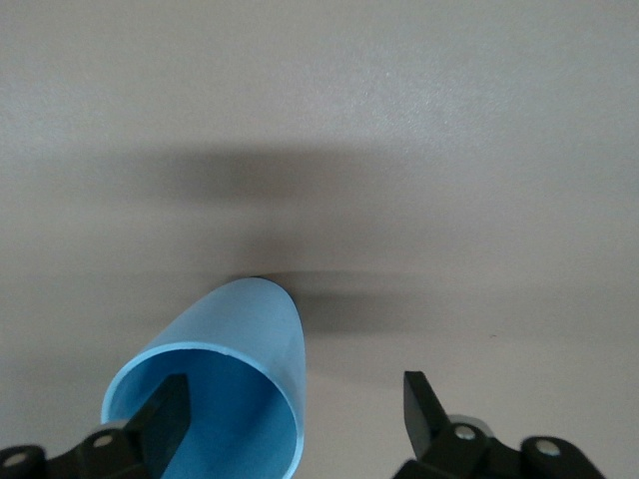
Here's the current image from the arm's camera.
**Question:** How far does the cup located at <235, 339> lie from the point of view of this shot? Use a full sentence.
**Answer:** The distance from the camera to the cup located at <235, 339> comes out to 14.8 centimetres.

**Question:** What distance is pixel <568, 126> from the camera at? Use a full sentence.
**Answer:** Along the camera's viewing axis, pixel <568, 126> is 21.3 centimetres out.

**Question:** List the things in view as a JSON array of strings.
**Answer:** ["cup", "two gripper fingers", "plain surface"]

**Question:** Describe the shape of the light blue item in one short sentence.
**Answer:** It is a hollow, roughly cylindrical shape with a round open end.

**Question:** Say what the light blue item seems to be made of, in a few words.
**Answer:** Probably plastic

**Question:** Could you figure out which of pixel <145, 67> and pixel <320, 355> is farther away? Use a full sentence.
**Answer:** In terms of distance to the camera, between pixel <145, 67> and pixel <320, 355> the larger belongs to pixel <320, 355>.

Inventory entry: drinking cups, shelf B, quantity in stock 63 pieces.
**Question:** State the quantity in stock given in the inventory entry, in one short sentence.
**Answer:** The inventory entry lists 63 pieces in stock.

